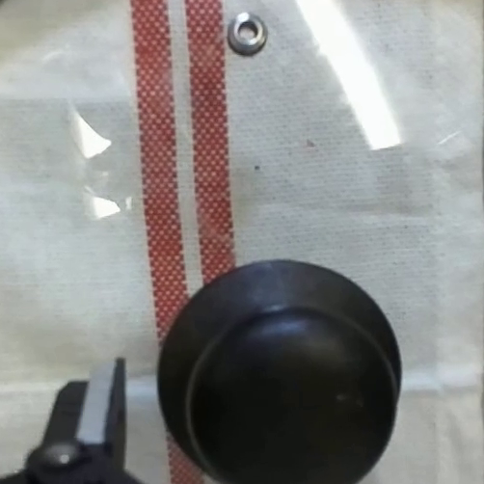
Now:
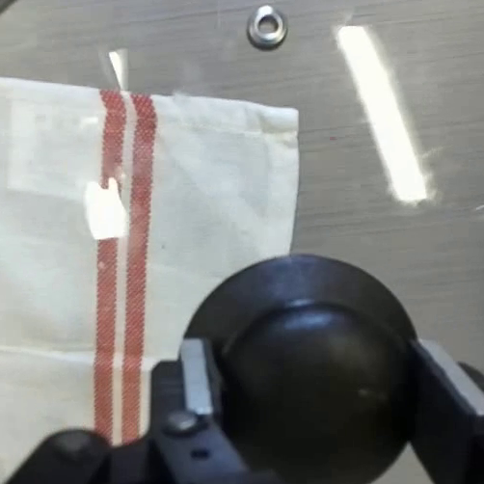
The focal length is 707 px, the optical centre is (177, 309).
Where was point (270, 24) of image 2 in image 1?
out of view
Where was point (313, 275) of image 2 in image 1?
moved
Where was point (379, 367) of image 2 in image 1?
moved
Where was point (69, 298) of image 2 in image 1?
[104, 287]
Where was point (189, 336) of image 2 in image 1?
moved
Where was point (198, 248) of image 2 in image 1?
[316, 167]
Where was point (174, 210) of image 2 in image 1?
[268, 106]
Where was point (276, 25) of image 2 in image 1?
out of view
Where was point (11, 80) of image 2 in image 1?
out of view
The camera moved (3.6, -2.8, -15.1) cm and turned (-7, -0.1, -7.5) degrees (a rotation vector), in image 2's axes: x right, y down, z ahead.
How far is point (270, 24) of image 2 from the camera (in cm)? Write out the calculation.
Same point in image 1: out of view, so can't triangulate
Estimated depth ≈ 31.0 cm
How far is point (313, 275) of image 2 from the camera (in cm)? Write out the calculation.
Same point in image 1: it moved, so can't triangulate
Estimated depth ≈ 15.8 cm
